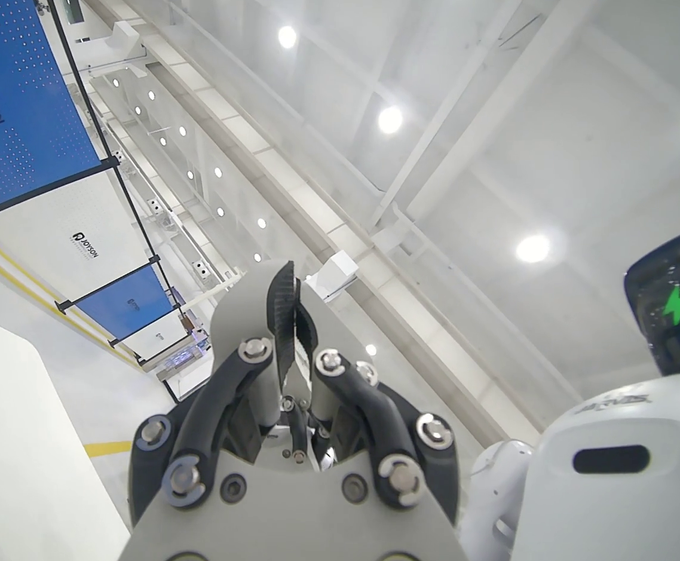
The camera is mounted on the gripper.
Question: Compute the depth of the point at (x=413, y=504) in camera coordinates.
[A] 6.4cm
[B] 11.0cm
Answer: [A]

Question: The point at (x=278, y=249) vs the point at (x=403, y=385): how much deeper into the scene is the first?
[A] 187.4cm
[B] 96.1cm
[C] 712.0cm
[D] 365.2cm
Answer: [B]

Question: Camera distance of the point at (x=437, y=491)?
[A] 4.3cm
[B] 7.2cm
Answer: [B]

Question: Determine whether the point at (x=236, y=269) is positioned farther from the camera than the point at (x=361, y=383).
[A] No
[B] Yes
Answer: [B]

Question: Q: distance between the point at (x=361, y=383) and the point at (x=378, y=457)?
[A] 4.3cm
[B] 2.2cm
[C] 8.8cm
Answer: [B]

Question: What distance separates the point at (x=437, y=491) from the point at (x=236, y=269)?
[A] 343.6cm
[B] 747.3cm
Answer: [B]

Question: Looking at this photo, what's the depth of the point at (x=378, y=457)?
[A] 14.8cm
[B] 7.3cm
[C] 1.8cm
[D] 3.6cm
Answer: [B]

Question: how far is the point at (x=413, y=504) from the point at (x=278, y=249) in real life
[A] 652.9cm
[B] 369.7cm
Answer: [A]

